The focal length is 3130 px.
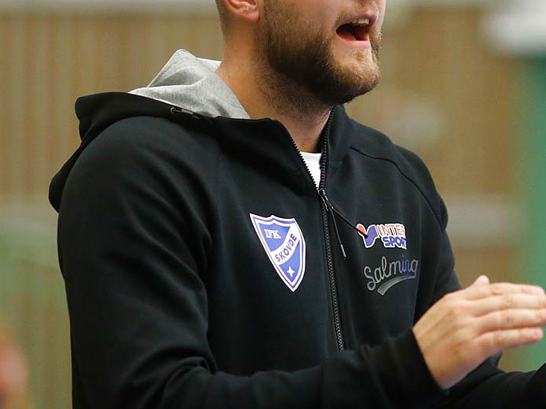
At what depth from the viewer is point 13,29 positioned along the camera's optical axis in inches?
727

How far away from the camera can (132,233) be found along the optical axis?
12.1ft

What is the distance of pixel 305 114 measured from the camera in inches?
164

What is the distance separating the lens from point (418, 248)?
4.30 m

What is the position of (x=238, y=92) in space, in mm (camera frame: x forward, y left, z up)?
(4188, 46, 150)

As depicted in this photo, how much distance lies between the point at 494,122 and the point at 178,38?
75.2 inches

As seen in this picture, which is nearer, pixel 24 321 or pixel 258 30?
pixel 258 30

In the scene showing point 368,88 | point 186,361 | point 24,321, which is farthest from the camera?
point 24,321

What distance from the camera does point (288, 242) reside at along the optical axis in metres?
3.93

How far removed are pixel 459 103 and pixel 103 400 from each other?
14714mm

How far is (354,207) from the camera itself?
164 inches

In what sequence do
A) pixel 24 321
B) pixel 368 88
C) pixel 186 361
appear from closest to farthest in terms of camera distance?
pixel 186 361
pixel 368 88
pixel 24 321

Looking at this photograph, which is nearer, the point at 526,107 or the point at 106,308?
the point at 106,308

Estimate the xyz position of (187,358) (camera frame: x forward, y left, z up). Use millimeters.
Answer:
(3565, 97, -176)

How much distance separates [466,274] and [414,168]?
13.4 metres

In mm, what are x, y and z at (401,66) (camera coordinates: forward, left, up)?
(18245, -749, 809)

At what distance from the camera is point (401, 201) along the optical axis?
4308 mm

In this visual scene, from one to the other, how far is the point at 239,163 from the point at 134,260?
363 mm

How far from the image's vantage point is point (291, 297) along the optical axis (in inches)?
153

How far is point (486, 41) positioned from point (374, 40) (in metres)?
14.1

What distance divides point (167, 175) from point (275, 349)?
275mm

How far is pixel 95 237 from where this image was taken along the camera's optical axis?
372 cm
